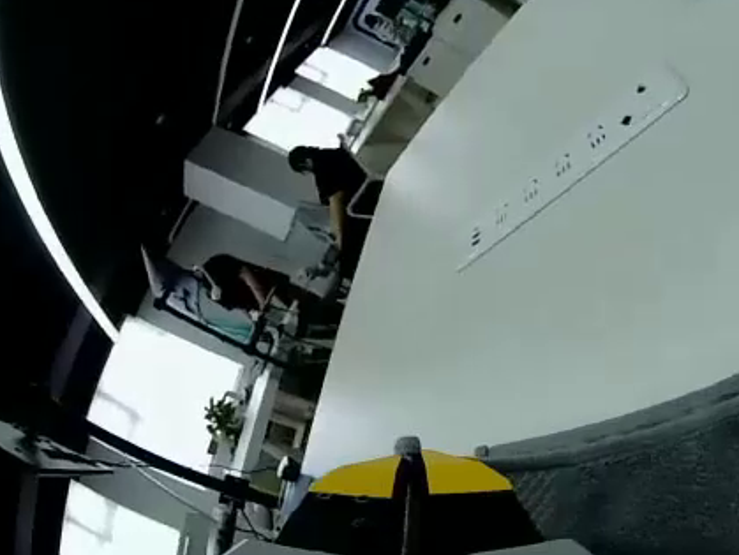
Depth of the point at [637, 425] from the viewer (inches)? 5.2 in
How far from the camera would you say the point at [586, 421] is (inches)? 6.4 in
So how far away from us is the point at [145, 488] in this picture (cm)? 326.4 cm
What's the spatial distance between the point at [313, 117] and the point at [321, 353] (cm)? 439.0 cm
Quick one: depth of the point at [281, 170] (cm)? 438.3 cm
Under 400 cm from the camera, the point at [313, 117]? no
